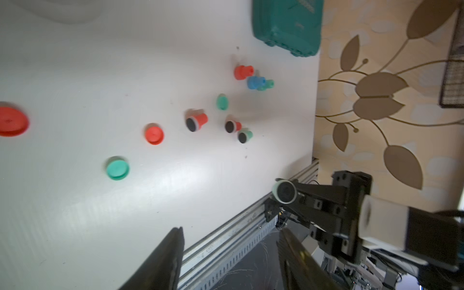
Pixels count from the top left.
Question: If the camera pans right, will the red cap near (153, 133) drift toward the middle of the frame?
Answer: No.

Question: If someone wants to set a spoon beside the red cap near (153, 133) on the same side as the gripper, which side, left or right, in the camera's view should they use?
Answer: Right.

